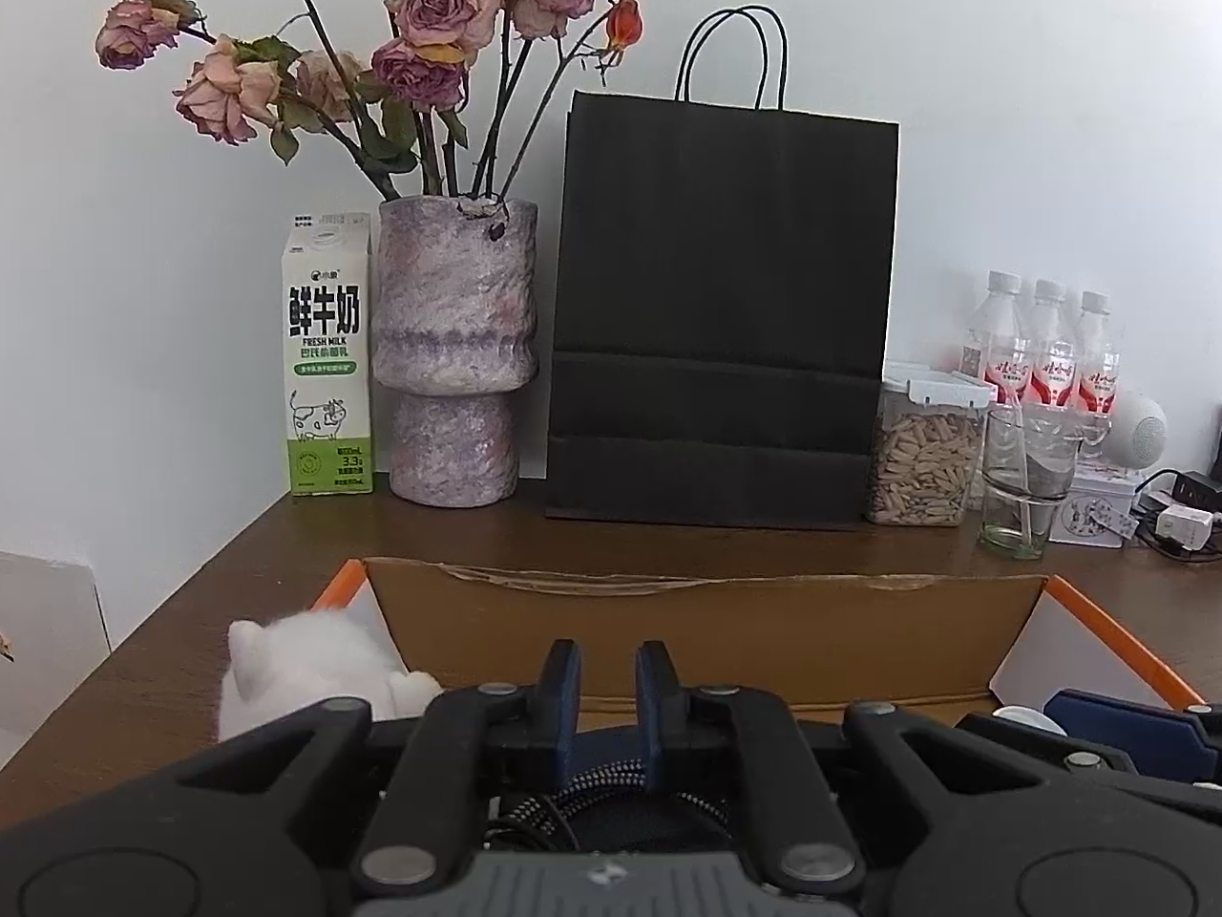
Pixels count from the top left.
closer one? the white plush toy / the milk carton the white plush toy
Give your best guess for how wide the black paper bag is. approx. 25.2 centimetres
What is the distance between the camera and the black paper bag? approx. 51.7 centimetres
